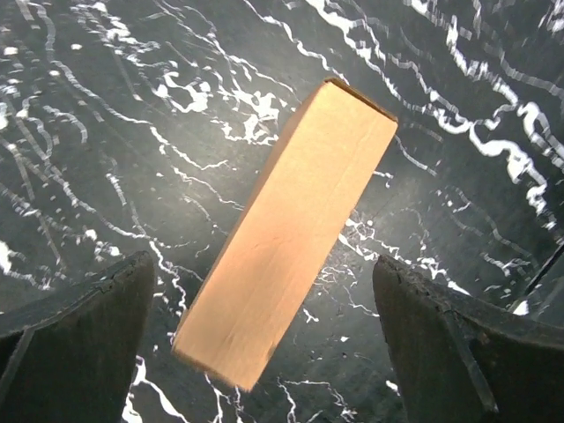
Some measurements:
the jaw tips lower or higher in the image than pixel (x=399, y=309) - higher
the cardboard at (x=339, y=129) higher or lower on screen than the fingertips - higher
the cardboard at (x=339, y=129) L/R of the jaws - right
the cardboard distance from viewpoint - 22.1 cm
